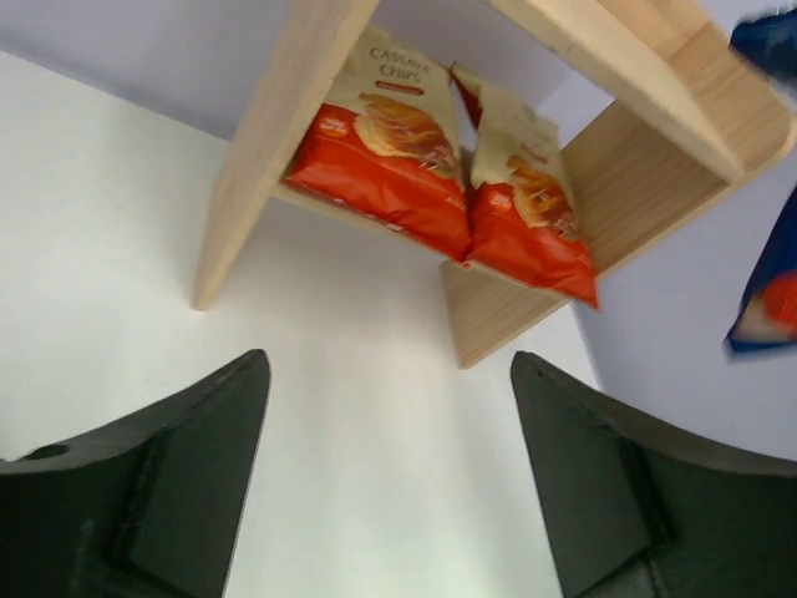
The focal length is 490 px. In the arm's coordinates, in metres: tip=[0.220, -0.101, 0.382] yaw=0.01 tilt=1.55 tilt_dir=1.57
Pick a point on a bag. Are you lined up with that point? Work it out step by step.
Bag: pixel (377, 152)
Spot straight below the gripper: (152, 564)
Gap right in the image ≈ 0.048 m
Gap up in the image ≈ 0.293 m
Image right, in the arm's axes = (cos(yaw), sin(yaw)) = (cos(0.01), sin(0.01)) = (1.000, 0.010)
Image up, in the arm's axes = (-sin(yaw), cos(yaw)) = (-0.010, 1.000)
Move = gap right × image right + gap up × image up = 0.048 × (1.000, 0.010) + 0.293 × (-0.010, 1.000) = (0.045, 0.293) m
New position = tip + move = (0.220, -0.101) + (0.045, 0.293) = (0.265, 0.192) m
Length of the move = √(0.045² + 0.293²) = 0.296 m
Lined up (within 0.02 m)? 0.296 ≥ 0.02, so no
